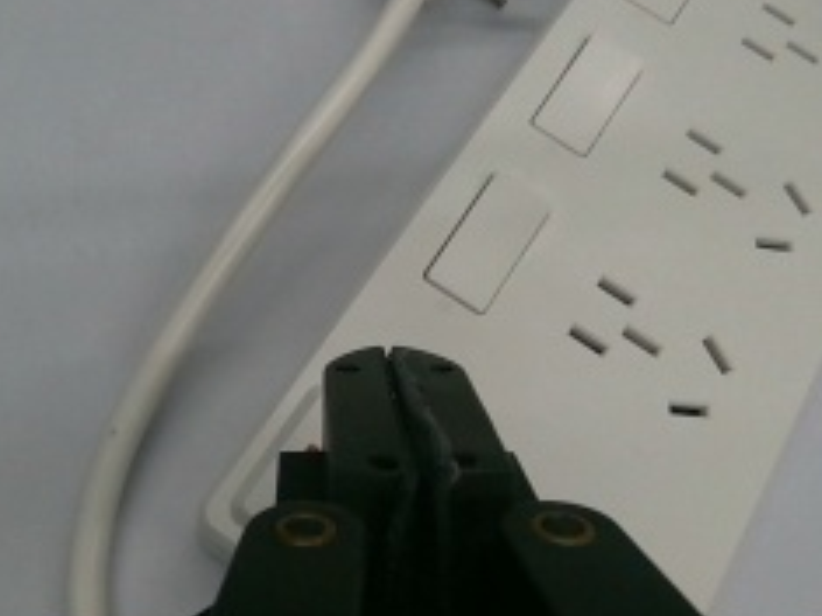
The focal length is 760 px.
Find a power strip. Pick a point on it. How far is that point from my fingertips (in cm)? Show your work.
Where the fingertips would meet: at (403, 419), depth ≈ 11.2 cm
Power strip: at (631, 253), depth ≈ 15.4 cm
Ahead = object depth - fingertip depth = 15.4 - 11.2 = 4.2 cm
Right of the fingertips ≈ 5.0 cm
Down from the fingertips ≈ -3.3 cm
Total distance = √(ahead² + right² + down²) = √(4.2² + 5.0² + (-3.3)²) = 7.3 cm
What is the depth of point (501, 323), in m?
0.147
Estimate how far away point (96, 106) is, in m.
0.176
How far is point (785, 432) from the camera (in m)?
0.148
